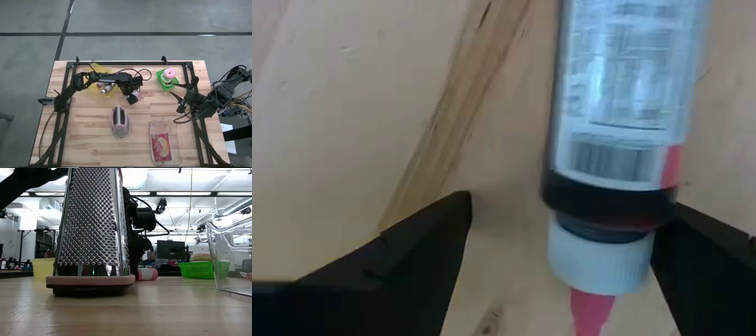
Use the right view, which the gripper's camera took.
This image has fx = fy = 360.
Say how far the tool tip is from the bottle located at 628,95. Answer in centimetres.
4.8
